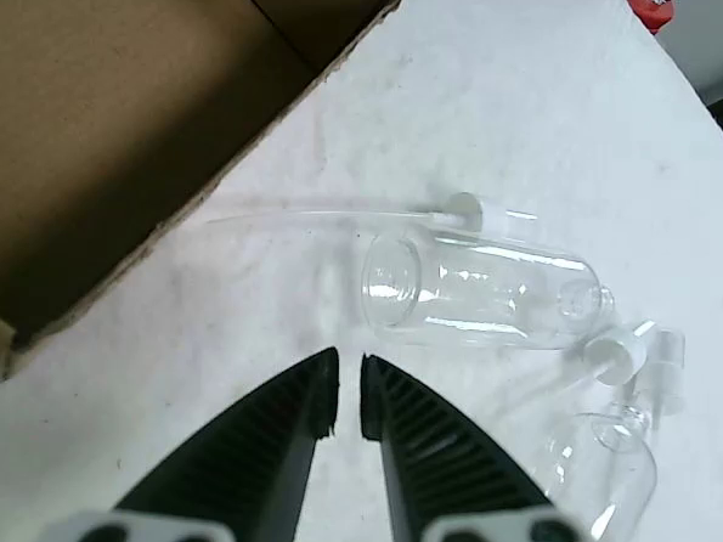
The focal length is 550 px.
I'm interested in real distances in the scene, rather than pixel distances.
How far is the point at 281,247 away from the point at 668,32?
218.6 cm

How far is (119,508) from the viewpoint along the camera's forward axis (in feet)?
0.27

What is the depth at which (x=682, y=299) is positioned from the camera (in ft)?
1.07

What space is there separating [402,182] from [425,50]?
0.239ft

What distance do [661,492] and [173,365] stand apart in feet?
0.80

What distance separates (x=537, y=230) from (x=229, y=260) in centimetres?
15.7

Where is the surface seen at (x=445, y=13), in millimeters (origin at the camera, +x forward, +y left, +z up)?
(270, -41, 126)

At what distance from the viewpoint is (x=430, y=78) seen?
25.2 cm

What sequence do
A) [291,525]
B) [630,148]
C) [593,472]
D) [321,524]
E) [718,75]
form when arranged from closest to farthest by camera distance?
[291,525] < [321,524] < [593,472] < [630,148] < [718,75]

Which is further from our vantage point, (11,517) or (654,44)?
(654,44)

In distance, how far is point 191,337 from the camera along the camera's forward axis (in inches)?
6.47

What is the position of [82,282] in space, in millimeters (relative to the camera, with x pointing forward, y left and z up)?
(150, 75, -3)

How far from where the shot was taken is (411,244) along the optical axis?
0.22 metres

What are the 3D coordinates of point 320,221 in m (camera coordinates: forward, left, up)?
(0.200, 0.015, 0.018)

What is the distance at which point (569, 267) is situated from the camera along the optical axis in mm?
272

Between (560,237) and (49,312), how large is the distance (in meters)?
0.23

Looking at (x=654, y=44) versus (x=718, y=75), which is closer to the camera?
(x=654, y=44)

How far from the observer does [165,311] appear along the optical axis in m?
0.16

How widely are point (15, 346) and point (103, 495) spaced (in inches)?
1.73

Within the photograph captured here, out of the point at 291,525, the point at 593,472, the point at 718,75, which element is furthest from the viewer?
the point at 718,75

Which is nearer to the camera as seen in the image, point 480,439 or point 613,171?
point 480,439

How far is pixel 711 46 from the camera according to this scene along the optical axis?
1880 mm

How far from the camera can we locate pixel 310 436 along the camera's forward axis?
4.63 inches
